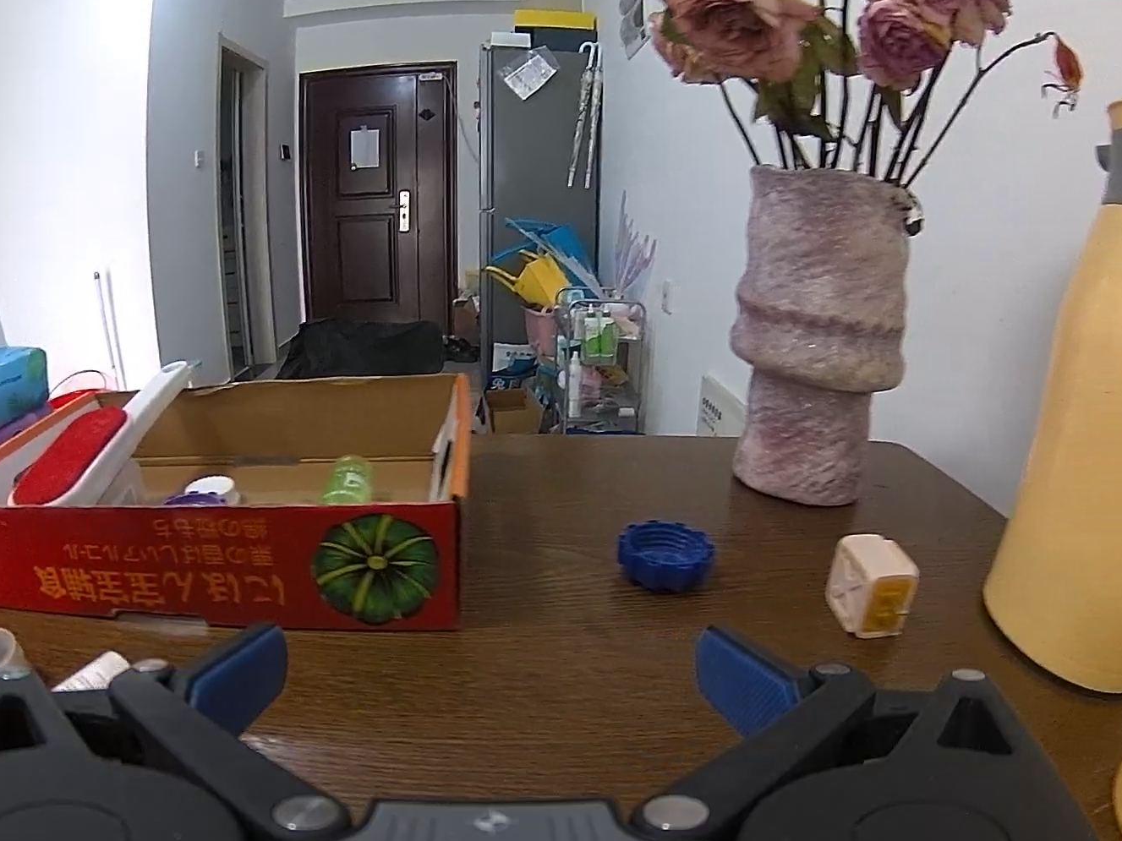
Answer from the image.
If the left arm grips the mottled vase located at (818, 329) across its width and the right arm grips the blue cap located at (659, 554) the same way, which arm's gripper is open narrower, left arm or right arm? right arm
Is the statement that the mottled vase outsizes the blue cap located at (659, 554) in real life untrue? no
